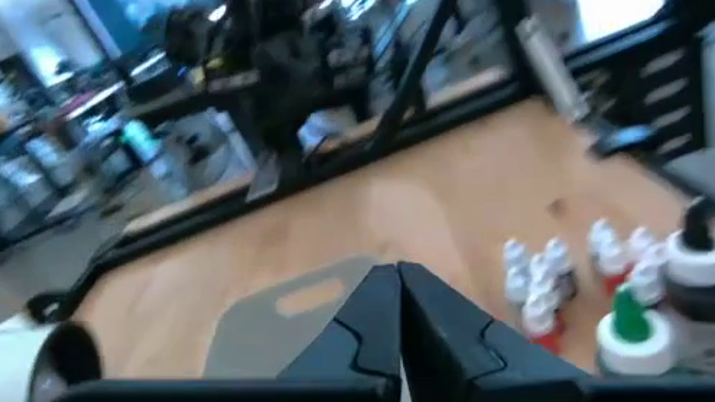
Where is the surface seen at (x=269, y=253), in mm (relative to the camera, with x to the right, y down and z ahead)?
(-112, 67, 595)

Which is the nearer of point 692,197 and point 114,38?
point 692,197

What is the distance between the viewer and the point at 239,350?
361mm

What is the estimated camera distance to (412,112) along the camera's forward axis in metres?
0.768

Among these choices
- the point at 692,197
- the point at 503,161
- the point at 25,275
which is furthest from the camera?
the point at 25,275

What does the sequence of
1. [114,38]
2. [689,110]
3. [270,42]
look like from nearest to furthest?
1. [270,42]
2. [689,110]
3. [114,38]

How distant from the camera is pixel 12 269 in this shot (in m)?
3.762

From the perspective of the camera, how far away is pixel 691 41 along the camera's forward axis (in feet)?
2.153

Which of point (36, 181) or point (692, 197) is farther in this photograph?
point (36, 181)

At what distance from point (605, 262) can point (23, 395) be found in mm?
394

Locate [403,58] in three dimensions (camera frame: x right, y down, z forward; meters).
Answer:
(0.075, -0.231, 0.757)

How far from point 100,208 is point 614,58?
14.898 feet

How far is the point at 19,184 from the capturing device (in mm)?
4366

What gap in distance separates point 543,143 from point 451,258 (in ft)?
0.690

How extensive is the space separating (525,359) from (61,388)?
41.0 cm

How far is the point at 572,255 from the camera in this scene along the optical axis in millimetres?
387

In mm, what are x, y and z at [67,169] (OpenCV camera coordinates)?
(-2889, -309, 4570)

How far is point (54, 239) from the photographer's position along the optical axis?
4025 millimetres

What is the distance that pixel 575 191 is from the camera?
455 mm

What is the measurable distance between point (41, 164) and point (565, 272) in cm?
522.7

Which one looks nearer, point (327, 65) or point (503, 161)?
point (327, 65)

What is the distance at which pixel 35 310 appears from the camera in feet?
2.275

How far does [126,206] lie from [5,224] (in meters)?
1.370
